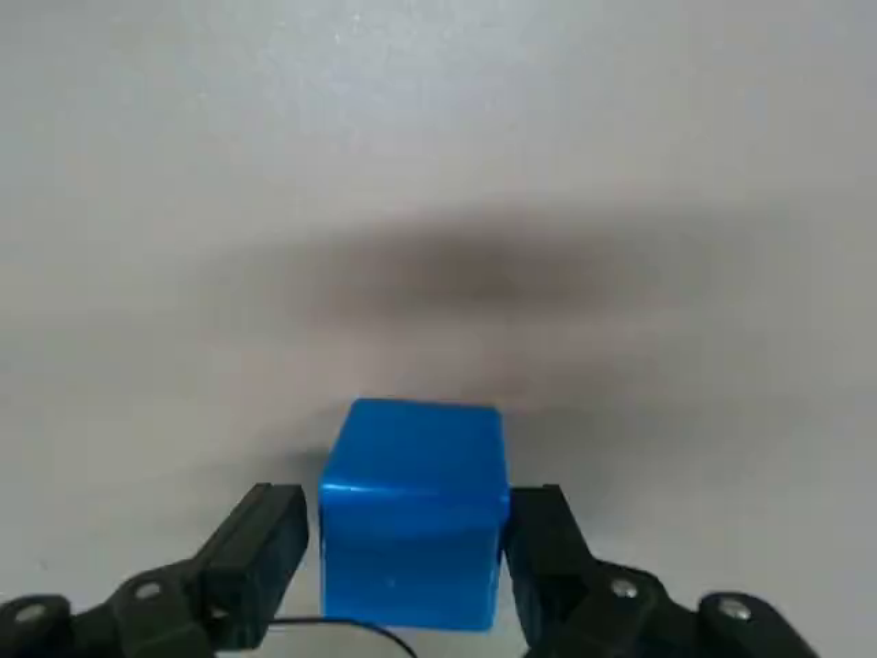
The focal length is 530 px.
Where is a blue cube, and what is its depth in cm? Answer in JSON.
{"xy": [415, 480], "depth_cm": 13.6}
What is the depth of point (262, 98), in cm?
14.7
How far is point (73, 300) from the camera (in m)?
0.17
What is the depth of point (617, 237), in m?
0.16
